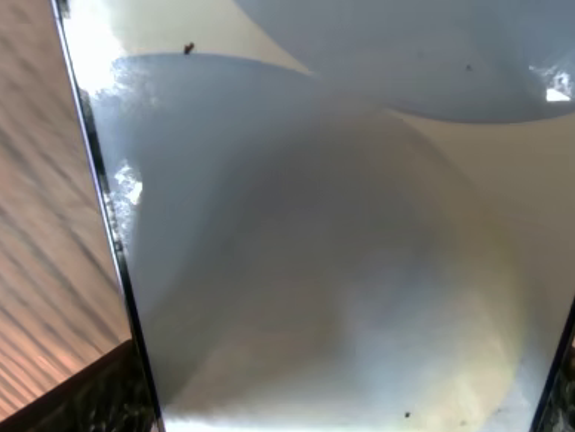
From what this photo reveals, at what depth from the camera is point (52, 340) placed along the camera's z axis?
122 mm

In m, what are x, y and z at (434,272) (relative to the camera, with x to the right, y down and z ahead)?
(0.023, 0.009, 0.074)

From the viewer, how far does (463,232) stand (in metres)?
0.070

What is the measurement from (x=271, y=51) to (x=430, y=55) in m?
0.021

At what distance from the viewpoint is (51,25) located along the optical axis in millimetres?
81

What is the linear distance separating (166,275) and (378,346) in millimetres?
37

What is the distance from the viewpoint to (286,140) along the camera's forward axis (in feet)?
0.223

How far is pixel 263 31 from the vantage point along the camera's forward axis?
0.202ft

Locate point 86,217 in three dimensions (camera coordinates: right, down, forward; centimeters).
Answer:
(-3.9, 0.0, 10.1)

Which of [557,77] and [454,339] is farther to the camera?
[454,339]

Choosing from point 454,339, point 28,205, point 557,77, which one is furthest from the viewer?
point 28,205

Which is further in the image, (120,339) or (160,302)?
(120,339)

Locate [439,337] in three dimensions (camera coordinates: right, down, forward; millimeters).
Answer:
(26, 21, 80)

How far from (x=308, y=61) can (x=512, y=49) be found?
0.026 metres

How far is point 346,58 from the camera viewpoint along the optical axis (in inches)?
2.41

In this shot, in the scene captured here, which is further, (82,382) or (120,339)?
(120,339)

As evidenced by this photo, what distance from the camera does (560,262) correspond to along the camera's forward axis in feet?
0.228

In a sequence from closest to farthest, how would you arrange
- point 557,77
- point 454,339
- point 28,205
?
point 557,77
point 454,339
point 28,205

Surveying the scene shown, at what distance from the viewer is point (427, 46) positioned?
5.9 centimetres

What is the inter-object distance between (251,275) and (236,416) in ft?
0.109

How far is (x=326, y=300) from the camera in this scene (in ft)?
0.262
